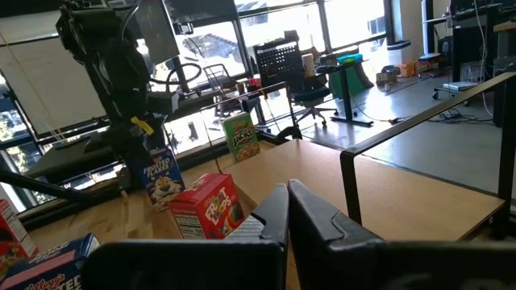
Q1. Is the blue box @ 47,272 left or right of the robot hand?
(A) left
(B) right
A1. (A) left

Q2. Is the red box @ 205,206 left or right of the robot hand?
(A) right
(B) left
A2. (B) left

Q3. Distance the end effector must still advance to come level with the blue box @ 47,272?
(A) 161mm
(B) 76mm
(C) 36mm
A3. (B) 76mm

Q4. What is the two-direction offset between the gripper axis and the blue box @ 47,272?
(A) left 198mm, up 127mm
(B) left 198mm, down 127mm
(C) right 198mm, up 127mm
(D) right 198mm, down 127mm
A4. (B) left 198mm, down 127mm

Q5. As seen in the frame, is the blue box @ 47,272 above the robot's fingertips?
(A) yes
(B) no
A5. (B) no

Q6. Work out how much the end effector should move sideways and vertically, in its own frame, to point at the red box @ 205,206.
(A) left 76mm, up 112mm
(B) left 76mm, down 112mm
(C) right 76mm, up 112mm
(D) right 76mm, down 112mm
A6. (B) left 76mm, down 112mm

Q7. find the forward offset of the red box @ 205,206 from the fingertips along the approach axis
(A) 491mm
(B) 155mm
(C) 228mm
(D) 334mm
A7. (B) 155mm

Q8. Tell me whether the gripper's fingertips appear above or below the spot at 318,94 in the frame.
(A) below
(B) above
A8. (A) below

